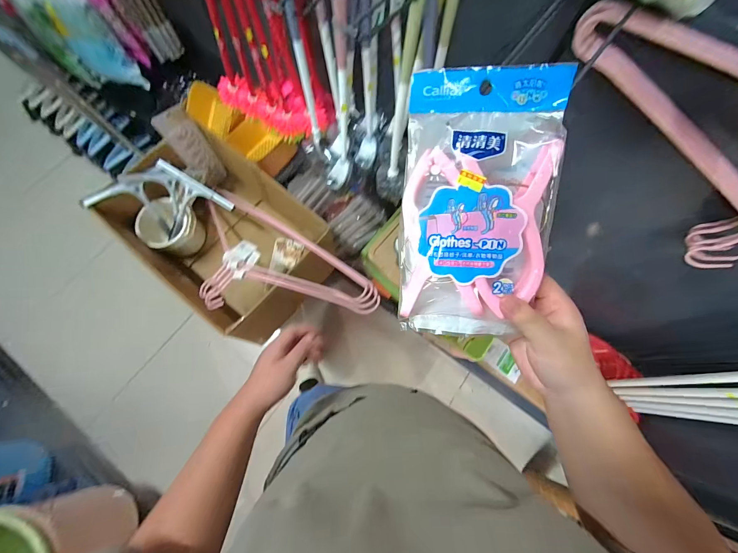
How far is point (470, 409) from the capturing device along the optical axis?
1.396 meters

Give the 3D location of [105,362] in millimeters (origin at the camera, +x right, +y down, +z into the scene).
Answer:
(-1194, 388, 1405)

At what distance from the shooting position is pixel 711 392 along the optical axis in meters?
0.808

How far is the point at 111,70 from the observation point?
137.3 centimetres

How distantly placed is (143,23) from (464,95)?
1620mm

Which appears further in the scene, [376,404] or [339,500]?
[376,404]

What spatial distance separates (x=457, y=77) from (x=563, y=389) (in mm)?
288

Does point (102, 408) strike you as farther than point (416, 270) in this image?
Yes

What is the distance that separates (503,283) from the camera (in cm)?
27.7

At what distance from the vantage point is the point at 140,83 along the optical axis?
1414mm

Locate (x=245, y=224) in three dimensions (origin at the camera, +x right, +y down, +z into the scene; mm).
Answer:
(-473, -198, 1188)

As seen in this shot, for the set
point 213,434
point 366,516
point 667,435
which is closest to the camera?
point 366,516

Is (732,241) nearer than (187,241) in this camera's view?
Yes

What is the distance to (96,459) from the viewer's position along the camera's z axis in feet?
4.257

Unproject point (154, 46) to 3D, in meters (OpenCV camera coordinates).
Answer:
(-0.901, -0.965, 1.303)

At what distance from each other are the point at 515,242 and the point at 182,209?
3.401 feet

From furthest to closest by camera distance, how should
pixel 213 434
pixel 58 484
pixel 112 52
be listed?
pixel 112 52, pixel 58 484, pixel 213 434

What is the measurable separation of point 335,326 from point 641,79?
4.309ft

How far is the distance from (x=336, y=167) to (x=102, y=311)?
1379 millimetres

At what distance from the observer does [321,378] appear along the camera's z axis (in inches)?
55.20

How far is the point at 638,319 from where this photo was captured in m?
1.106

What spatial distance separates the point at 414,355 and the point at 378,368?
0.180 m

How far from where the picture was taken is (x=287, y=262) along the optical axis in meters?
1.079
